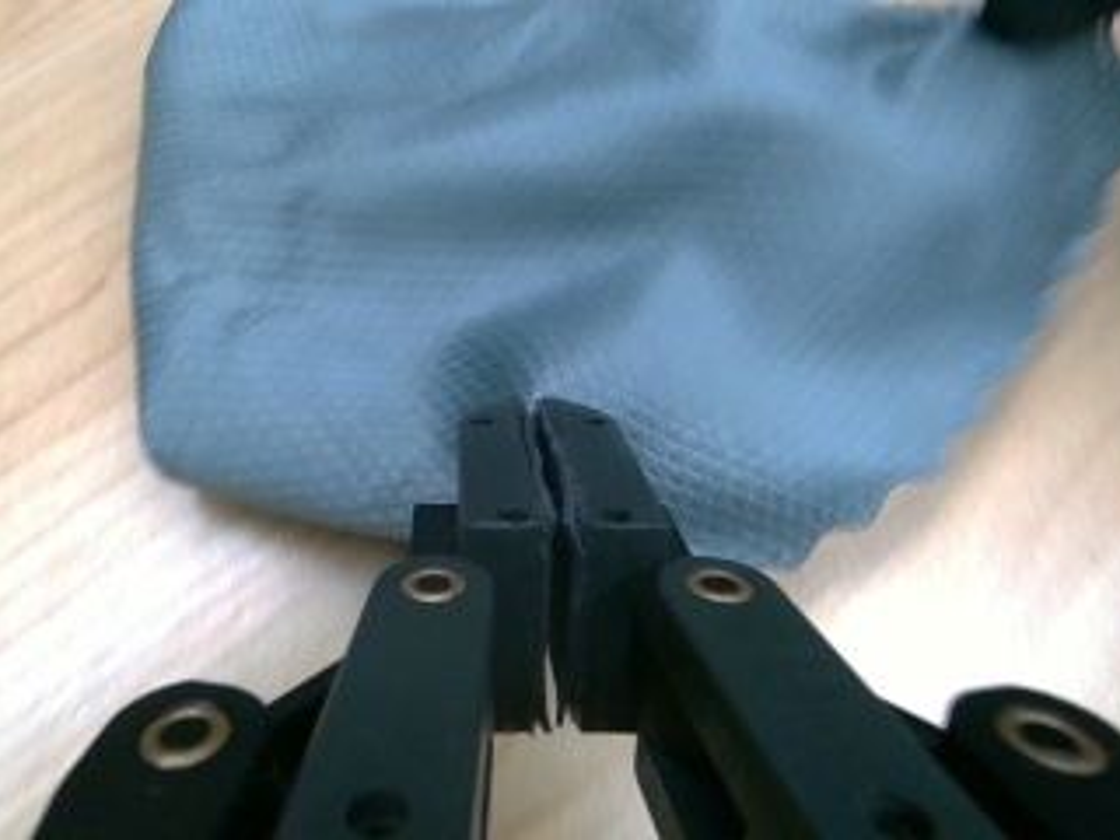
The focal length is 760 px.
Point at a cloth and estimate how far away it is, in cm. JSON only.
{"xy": [715, 218], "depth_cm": 14.5}
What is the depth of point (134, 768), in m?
0.056
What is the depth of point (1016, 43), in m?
0.174
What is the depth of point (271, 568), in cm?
13.4
